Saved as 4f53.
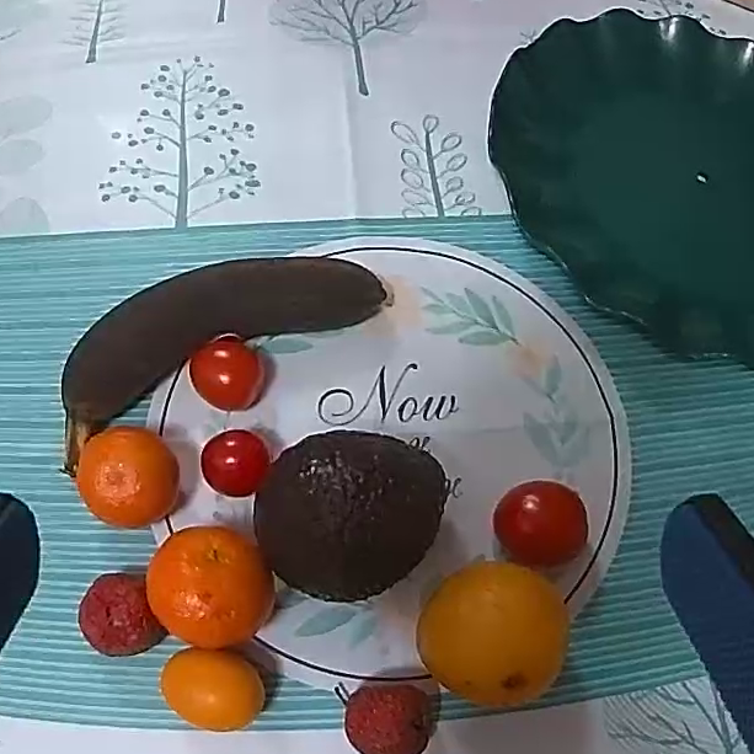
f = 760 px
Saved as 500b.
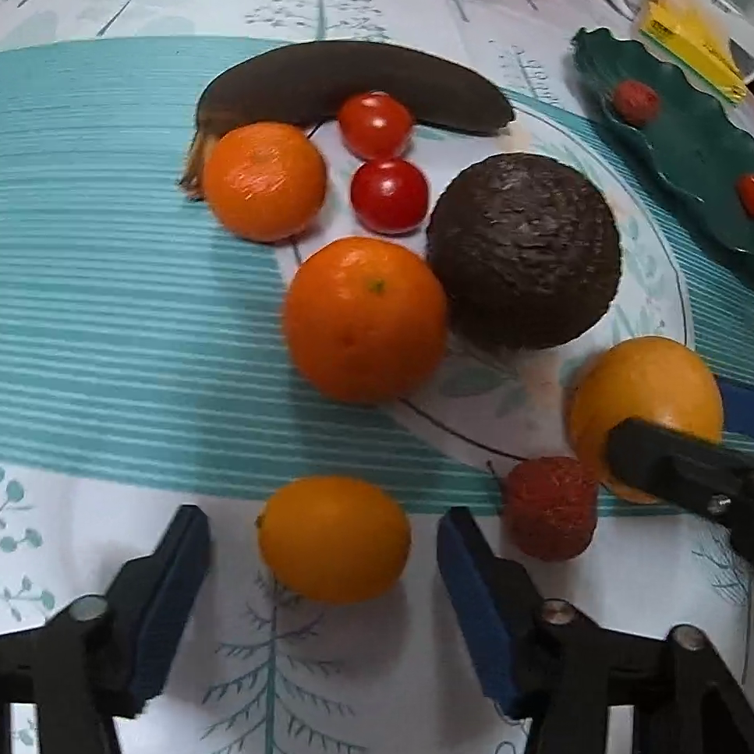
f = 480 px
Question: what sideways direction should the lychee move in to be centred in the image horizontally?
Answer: left

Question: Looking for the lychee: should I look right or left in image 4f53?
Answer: left

